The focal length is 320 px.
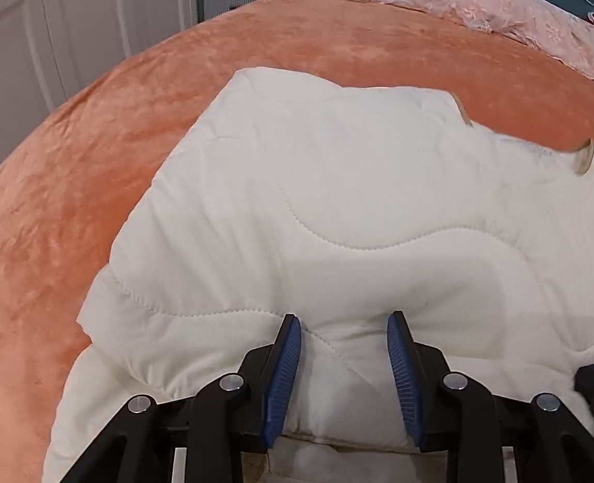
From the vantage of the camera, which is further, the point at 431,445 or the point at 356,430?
the point at 356,430

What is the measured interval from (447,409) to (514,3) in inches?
48.35

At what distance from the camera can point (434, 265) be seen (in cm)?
11.9

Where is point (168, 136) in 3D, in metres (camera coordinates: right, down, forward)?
(-0.108, -0.085, 0.237)

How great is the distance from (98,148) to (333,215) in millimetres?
226

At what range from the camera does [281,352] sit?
94 millimetres

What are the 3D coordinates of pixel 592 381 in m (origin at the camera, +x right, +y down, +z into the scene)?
(0.141, 0.071, 0.092)

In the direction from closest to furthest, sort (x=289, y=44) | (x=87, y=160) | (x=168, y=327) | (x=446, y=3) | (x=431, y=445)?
(x=431, y=445), (x=168, y=327), (x=87, y=160), (x=289, y=44), (x=446, y=3)

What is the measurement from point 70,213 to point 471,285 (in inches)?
9.73

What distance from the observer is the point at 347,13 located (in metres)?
0.601

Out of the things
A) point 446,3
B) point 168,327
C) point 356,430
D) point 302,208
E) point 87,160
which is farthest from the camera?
point 446,3

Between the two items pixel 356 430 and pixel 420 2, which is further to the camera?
pixel 420 2

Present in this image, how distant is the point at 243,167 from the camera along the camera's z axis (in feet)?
0.503

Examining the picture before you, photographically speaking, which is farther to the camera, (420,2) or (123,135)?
(420,2)

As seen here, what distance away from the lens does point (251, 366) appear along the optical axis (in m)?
0.088

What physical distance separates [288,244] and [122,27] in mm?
1282

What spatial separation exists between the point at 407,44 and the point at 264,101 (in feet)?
1.363

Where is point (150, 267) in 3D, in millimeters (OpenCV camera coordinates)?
(-62, 11, 124)

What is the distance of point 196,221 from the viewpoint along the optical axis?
0.454ft

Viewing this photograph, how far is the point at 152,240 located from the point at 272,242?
0.179 feet

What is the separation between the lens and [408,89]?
0.793 ft

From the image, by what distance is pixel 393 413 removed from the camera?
9.4 cm

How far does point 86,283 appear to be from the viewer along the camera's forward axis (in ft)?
0.497
